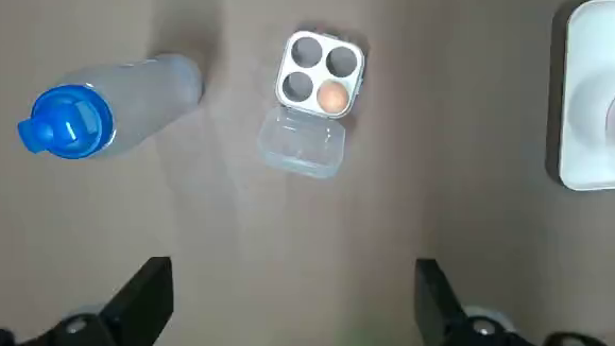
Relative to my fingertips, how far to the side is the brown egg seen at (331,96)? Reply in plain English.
The TCP must translate sideways to align with the brown egg seen at (331,96), by 19 millimetres to the right.

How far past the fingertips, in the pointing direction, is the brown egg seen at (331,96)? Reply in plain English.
The brown egg seen at (331,96) lies ahead of the gripper tips, along the gripper axis, by 381 millimetres.

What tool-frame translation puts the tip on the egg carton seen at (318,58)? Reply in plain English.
The fingertips will meet the egg carton seen at (318,58) after a gripper-frame move of 1 millimetre to the right, 96 millimetres up and 409 millimetres forward.

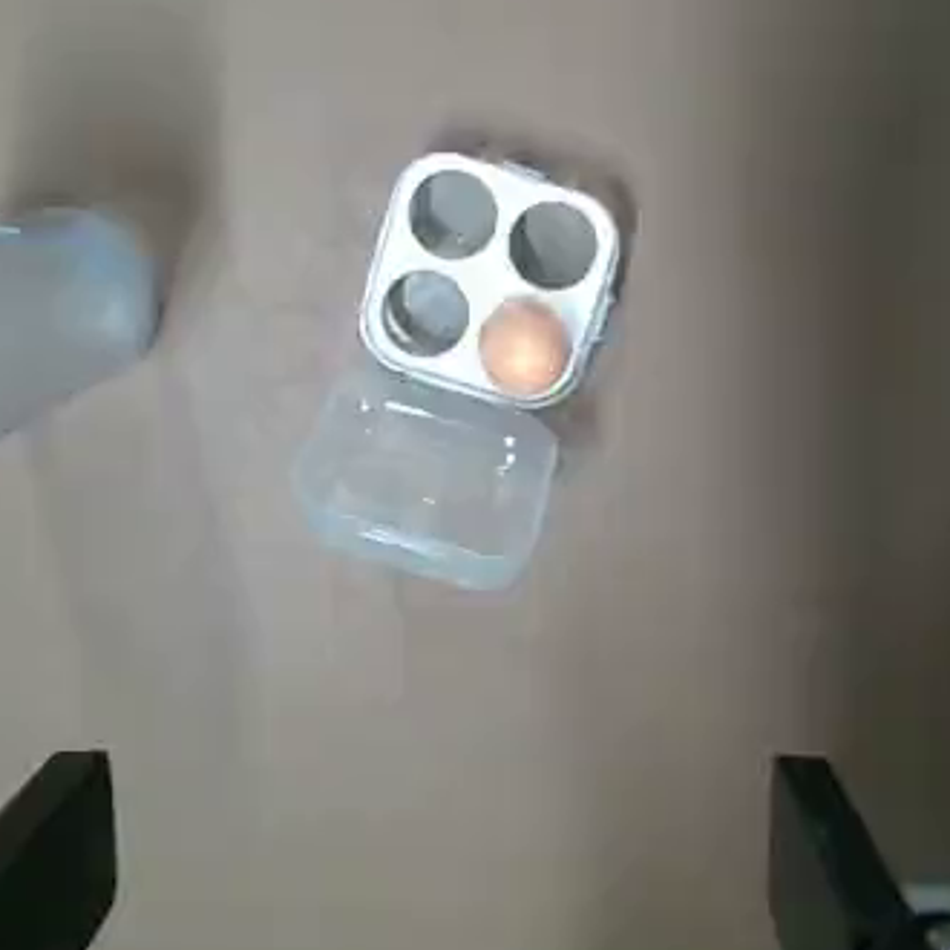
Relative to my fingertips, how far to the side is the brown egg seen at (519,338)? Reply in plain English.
The TCP must translate sideways to align with the brown egg seen at (519,338), by 7 millimetres to the right.

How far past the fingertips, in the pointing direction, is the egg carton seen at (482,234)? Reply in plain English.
The egg carton lies ahead of the gripper tips, along the gripper axis, by 373 millimetres.

